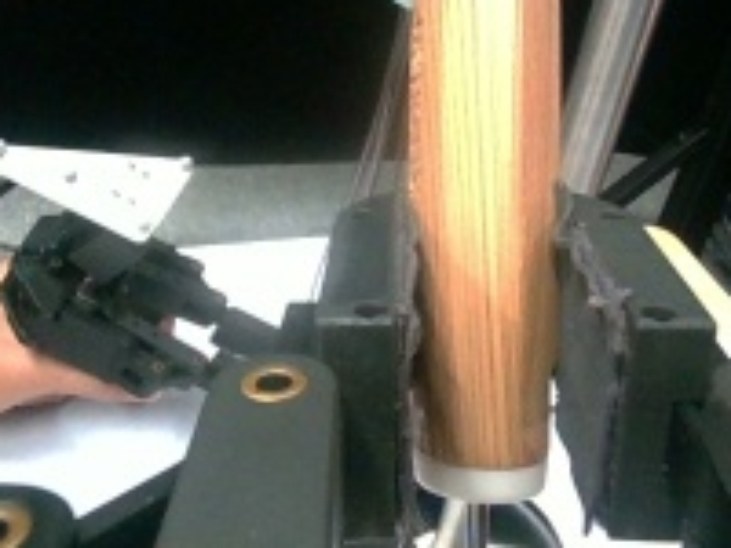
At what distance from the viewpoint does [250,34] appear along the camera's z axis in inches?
51.47

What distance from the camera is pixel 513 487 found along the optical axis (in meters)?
0.102

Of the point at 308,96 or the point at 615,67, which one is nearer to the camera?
the point at 615,67

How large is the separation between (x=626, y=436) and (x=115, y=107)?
1378mm

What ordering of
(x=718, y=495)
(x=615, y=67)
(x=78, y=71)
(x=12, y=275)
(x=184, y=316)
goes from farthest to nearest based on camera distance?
(x=78, y=71) > (x=184, y=316) > (x=12, y=275) > (x=615, y=67) > (x=718, y=495)

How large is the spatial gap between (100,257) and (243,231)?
3.735 feet

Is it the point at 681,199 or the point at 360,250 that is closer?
the point at 360,250

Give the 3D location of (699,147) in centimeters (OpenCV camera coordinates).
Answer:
(65.2, -24.6, 150.7)

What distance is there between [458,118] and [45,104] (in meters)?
1.355

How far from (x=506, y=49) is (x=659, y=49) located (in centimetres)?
161.8

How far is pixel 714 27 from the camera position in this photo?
5.010ft

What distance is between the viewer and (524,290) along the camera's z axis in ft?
0.329

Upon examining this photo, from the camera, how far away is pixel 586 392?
8.8 centimetres

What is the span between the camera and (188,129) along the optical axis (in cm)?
141.1

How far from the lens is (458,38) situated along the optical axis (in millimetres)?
99

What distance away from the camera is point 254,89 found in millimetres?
1385

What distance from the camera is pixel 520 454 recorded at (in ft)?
0.334

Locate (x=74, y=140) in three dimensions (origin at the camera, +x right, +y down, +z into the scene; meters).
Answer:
(-0.496, -0.230, 1.370)

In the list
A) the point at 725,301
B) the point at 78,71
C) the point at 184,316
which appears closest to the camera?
the point at 184,316

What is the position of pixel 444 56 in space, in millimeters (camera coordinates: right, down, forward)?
(10, -28, 100)

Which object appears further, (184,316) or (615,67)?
(184,316)

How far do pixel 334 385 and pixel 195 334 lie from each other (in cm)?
43.0

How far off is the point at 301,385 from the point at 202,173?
5.174 feet
